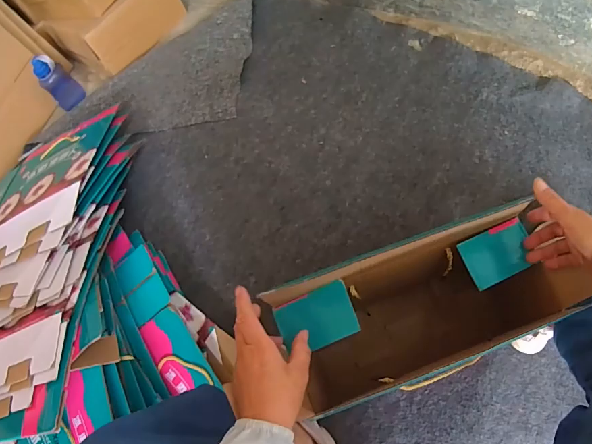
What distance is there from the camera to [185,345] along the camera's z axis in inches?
26.55

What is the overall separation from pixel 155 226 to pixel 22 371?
1.402ft

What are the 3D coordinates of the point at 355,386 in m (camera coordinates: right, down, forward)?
(0.096, 0.273, 0.651)

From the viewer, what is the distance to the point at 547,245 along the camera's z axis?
0.430 meters

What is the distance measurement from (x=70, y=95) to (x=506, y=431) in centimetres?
127.6

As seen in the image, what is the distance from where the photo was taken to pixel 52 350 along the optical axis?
48.9cm

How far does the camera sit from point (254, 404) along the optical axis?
0.354 metres

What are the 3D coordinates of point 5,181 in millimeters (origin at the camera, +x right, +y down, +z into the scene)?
(-703, -127, 820)

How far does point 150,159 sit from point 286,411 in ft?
2.346

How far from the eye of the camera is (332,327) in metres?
0.460

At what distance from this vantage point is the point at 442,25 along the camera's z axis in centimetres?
88.8

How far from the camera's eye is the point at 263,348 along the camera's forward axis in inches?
14.73

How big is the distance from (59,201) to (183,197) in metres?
0.276

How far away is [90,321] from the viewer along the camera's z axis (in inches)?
21.33

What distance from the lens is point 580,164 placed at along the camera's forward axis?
0.729 m

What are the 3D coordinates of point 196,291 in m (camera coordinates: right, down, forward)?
(-0.194, 0.127, 0.778)
